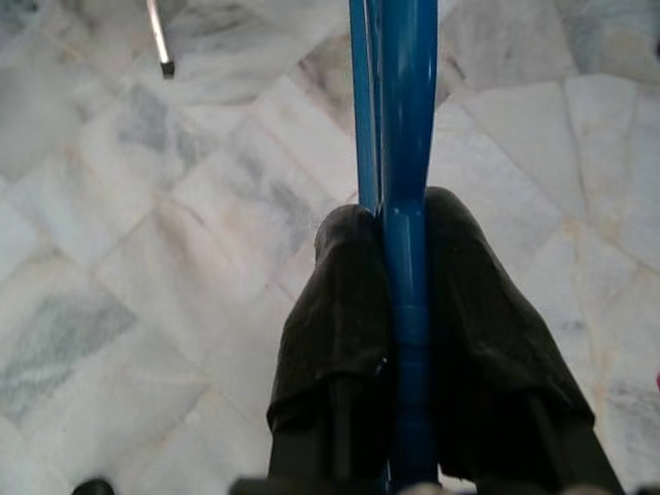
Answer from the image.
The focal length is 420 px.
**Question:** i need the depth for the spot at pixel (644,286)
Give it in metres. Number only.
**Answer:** 0.723

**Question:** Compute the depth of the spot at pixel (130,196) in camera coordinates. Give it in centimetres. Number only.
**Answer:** 80.4

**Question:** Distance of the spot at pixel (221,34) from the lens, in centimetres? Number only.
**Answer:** 94.9

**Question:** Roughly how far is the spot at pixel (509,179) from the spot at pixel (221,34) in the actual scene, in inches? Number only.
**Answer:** 27.7

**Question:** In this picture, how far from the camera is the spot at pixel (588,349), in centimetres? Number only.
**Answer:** 68.2

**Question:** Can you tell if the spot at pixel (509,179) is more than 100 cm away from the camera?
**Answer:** no

